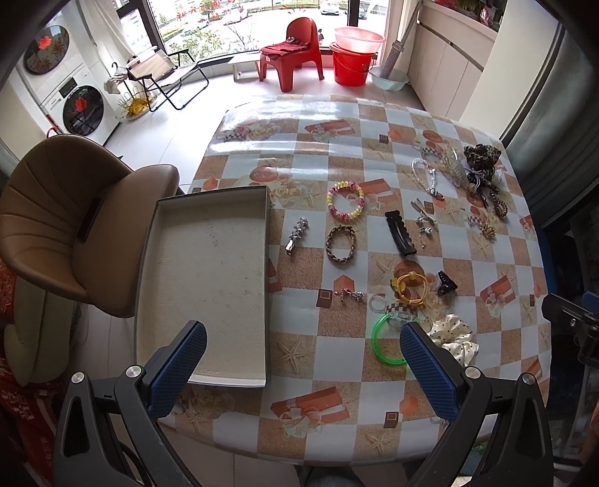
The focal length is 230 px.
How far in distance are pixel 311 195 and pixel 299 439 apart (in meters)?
0.378

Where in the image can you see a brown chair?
(56,224)

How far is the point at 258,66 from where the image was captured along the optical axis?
54.77 inches

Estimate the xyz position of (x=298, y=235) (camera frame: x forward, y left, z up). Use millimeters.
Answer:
(346, 6, 31)

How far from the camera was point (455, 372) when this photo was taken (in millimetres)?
66

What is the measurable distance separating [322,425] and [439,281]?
0.905 ft

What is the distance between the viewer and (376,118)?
1.448ft

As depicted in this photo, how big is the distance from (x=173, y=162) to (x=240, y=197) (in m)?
1.193

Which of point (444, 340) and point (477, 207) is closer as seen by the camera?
point (444, 340)

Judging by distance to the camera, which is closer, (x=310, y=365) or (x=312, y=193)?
(x=310, y=365)

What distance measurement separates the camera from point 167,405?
0.216 ft

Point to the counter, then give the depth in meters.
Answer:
(336, 420), 0.253 meters

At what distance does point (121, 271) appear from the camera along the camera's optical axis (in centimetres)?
47.4

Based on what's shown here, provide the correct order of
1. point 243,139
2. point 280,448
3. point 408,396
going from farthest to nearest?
point 243,139 → point 408,396 → point 280,448

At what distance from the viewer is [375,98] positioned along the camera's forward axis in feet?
4.414

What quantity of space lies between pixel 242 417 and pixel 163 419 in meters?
0.141

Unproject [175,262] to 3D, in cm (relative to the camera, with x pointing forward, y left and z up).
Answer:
(34.1, 20.9, -1.1)

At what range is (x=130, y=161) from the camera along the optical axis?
125.9 cm

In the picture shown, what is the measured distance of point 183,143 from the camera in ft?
4.115
